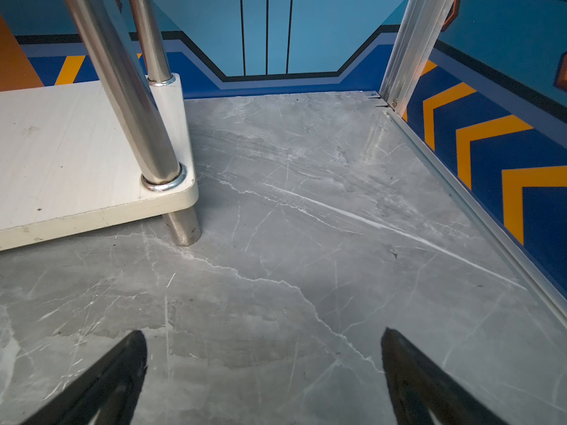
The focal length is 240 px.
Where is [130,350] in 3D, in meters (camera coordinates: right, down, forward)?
(-0.054, 0.045, 0.081)

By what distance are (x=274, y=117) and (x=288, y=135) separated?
0.049 metres

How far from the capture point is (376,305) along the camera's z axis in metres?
0.186

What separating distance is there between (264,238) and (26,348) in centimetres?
17.9

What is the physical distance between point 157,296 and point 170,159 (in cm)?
9.8

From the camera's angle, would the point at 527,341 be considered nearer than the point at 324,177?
Yes

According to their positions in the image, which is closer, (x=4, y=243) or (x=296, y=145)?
(x=4, y=243)

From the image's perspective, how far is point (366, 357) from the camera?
164mm

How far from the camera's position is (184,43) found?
1.133ft

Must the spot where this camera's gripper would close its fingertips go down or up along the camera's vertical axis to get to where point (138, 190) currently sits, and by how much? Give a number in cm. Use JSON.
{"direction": "up", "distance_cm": 6.1}

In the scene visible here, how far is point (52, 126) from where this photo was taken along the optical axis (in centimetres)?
18.9

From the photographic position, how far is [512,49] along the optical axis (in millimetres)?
281

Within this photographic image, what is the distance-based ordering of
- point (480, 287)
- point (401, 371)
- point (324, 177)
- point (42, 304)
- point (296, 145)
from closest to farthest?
point (401, 371), point (42, 304), point (480, 287), point (324, 177), point (296, 145)

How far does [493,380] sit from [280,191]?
0.651 feet

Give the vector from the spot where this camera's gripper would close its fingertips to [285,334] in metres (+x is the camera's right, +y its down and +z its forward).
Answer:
(0.010, 0.030, 0.072)

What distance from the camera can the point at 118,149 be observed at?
0.174 m

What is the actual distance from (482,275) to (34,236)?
0.322 m

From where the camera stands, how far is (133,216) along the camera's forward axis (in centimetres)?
14.8

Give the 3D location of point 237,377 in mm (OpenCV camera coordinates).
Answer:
(-29, 96, 150)

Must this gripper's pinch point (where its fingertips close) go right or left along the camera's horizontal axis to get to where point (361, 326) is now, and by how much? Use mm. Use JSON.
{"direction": "right", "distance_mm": 63}

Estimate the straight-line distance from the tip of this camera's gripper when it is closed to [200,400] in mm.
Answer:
83

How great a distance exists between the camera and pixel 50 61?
12.74 inches

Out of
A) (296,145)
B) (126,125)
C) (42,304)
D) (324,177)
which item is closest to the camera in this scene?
(126,125)

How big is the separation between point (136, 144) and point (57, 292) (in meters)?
0.132

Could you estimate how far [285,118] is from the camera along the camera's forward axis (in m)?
0.343

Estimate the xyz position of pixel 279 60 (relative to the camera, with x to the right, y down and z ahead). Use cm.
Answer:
(-0.8, -23.7, 39.1)

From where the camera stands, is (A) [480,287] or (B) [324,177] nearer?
(A) [480,287]
